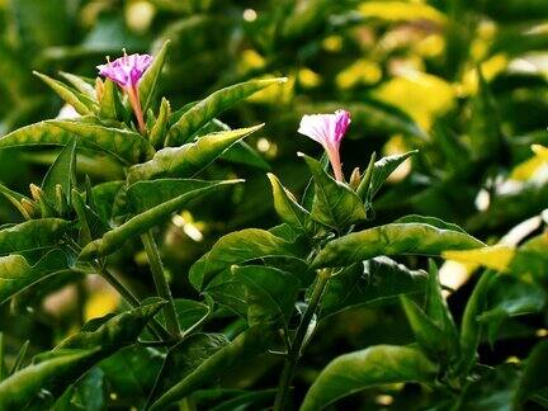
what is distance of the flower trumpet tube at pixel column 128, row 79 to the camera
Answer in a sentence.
The z-distance from the camera to the flower trumpet tube at pixel column 128, row 79 is 70.3 cm.
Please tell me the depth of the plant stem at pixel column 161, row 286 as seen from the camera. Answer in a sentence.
The plant stem at pixel column 161, row 286 is at a depth of 72.1 cm.
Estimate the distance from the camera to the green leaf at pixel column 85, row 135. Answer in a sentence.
The distance from the camera to the green leaf at pixel column 85, row 135 is 69.0 cm.
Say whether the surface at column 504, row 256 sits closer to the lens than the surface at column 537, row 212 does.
yes
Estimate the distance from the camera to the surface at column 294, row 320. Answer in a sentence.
The range from the camera to the surface at column 294, row 320 is 71.7 cm.
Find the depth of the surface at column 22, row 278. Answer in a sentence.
The estimated depth of the surface at column 22, row 278 from the camera is 70.1 cm.
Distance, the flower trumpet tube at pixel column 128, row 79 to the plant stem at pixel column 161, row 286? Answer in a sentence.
Going straight from the flower trumpet tube at pixel column 128, row 79 to the plant stem at pixel column 161, row 286 covers 9.2 cm.
